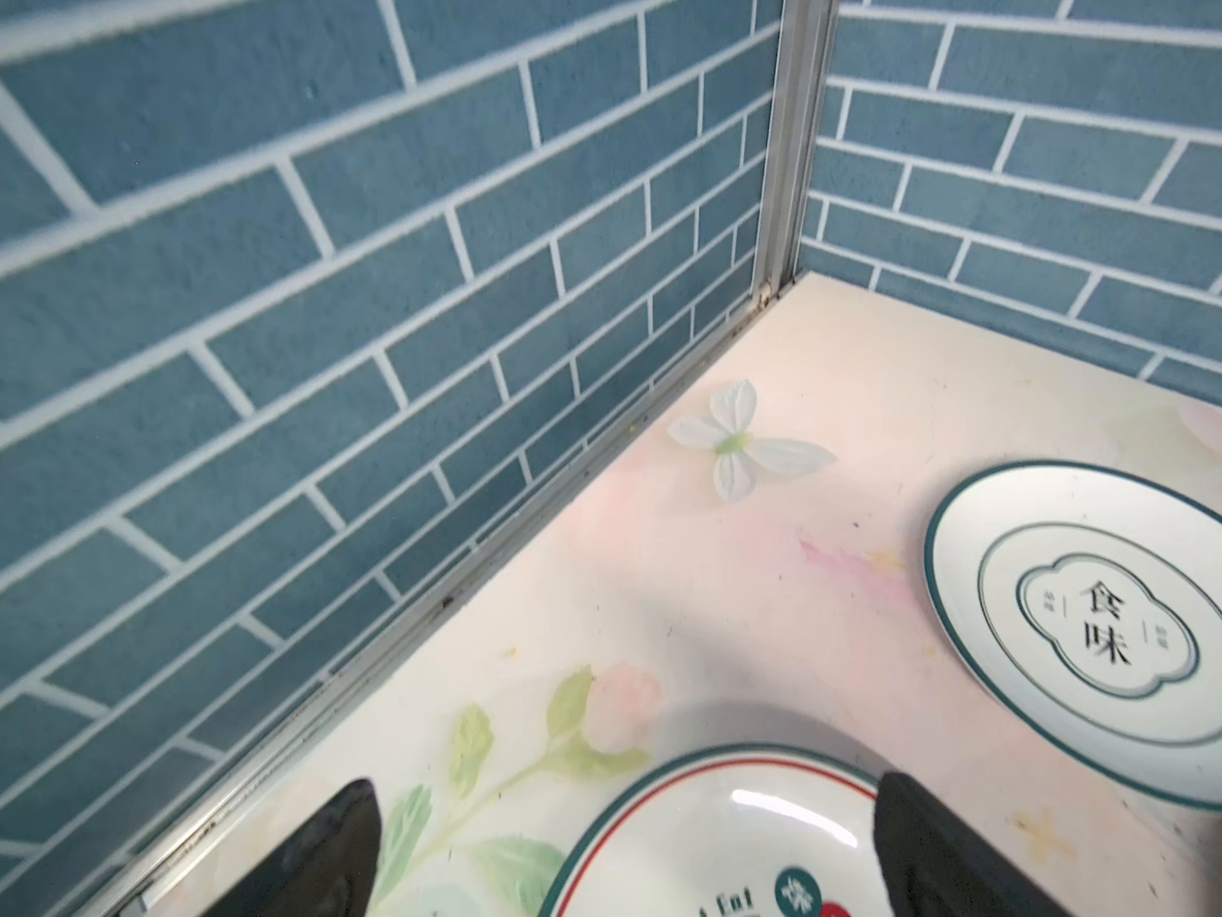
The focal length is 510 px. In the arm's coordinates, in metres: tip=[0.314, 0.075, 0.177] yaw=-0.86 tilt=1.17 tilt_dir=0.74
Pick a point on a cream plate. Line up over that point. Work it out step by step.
Cream plate: at (1135, 625)
Spot straight below the gripper: (643, 899)
Offset right in the picture ≈ 0.266 m
Offset up in the picture ≈ 0.106 m
Picture right, in the arm's axes = (cos(yaw), sin(yaw)) = (cos(-0.86), sin(-0.86)) = (0.652, -0.758)
Picture up, in the arm's axes = (-sin(yaw), cos(yaw)) = (0.758, 0.652)
Move = offset right × picture right + offset up × picture up = 0.266 × (0.652, -0.758) + 0.106 × (0.758, 0.652) = (0.254, -0.133) m
Goal = tip + move = (0.314, 0.075) + (0.254, -0.133) = (0.568, -0.058) m
Distance to move = √(0.254² + (-0.133)²) = 0.287 m
Lined up before moving (within 0.02 m)? 0.287 ≥ 0.02, so no
